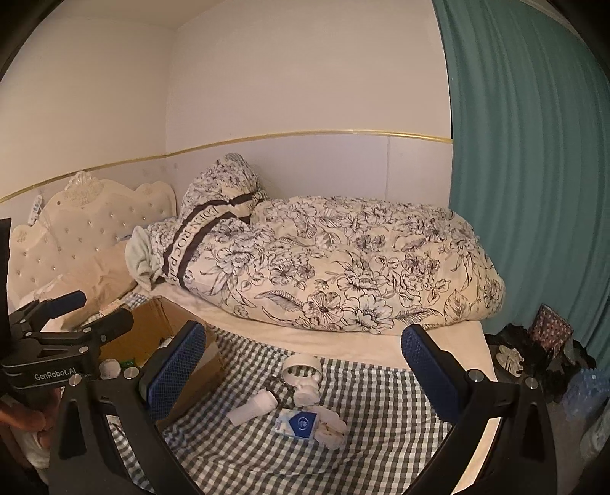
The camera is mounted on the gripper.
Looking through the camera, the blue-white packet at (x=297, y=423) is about 33.3 cm away.
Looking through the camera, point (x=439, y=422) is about 29.0 cm away.
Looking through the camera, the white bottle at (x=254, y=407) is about 36.1 cm away.
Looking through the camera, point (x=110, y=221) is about 118.2 cm away.
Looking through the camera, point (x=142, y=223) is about 143.6 cm away.
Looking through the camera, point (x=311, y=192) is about 127.5 cm away.
